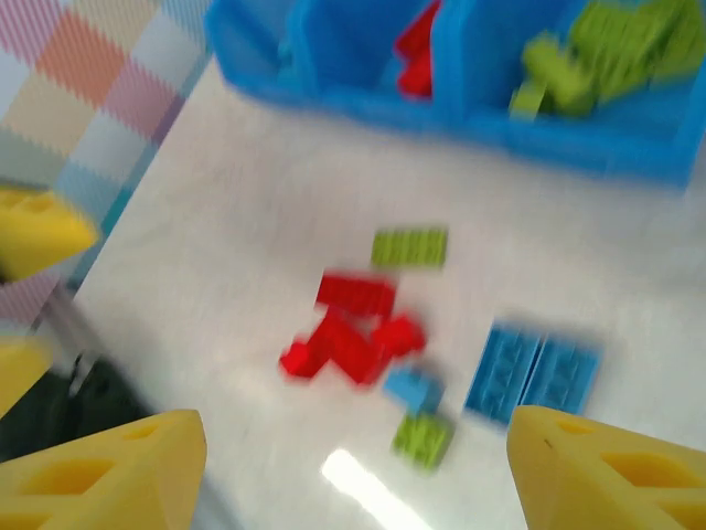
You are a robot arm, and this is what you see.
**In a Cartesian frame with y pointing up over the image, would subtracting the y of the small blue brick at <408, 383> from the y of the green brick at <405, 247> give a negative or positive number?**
positive

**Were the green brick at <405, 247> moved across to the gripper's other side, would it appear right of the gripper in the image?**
no

